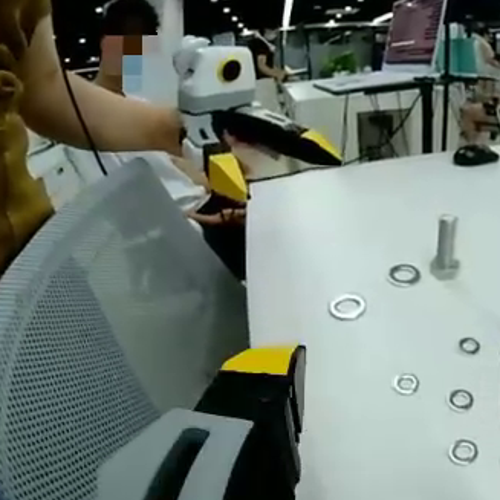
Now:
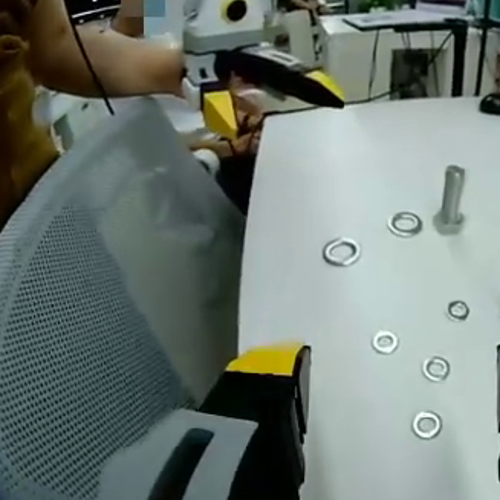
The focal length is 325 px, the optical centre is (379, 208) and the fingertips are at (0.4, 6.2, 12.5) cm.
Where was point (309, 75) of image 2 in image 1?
[304, 135]
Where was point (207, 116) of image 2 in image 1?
[212, 178]
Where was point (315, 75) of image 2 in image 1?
[310, 135]
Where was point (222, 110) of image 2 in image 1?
[229, 171]
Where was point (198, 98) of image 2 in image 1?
[201, 159]
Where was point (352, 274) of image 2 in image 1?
[360, 326]
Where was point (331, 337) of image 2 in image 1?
[350, 385]
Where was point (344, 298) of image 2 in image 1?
[357, 349]
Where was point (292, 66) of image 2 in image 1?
[286, 126]
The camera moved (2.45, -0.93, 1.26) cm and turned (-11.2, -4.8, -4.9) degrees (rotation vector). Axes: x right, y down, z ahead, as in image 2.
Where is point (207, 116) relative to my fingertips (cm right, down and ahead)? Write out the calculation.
In image 1: (212, 178)
Lens distortion: too large to triangulate
Depth by eye ≈ 23.8 cm
Right of the camera ≈ -14.5 cm
Down from the camera ≈ -7.7 cm
Offset = (right, down, depth) - fingertips = (-14.5, -7.7, 23.8) - (0.4, 6.2, 12.5) = (-14.9, -13.9, 11.3) cm
Between the fingers? no
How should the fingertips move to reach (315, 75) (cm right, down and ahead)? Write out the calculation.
In image 1: (310, 135)
Lens distortion: too large to triangulate
Depth by eye ≈ 27.5 cm
Right of the camera ≈ -5.8 cm
Down from the camera ≈ -12.1 cm
Offset = (right, down, depth) - fingertips = (-5.8, -12.1, 27.5) - (0.4, 6.2, 12.5) = (-6.2, -18.3, 15.0) cm
Between the fingers? no
